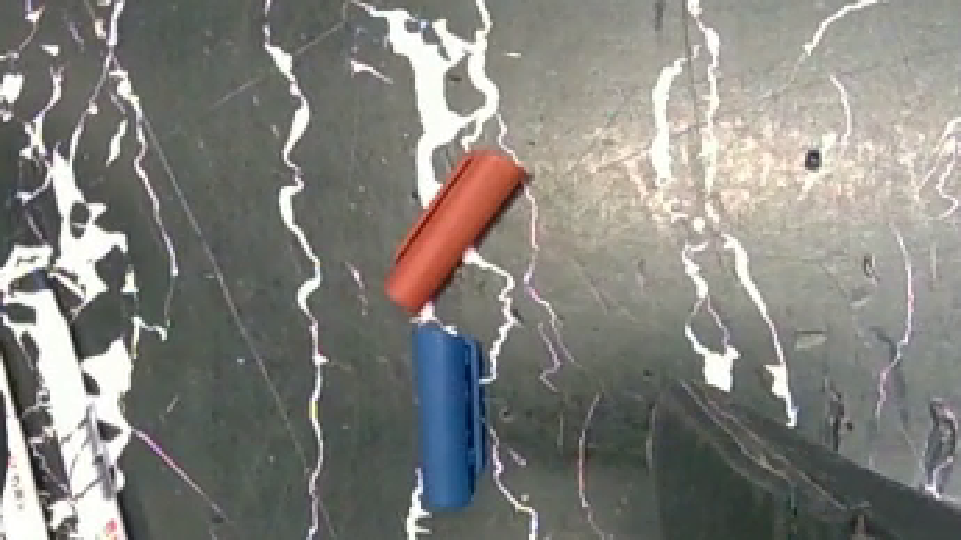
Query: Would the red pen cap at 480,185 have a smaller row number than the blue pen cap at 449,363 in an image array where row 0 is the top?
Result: yes
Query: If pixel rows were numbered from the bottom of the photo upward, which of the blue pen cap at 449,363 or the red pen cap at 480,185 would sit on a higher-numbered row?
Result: the red pen cap
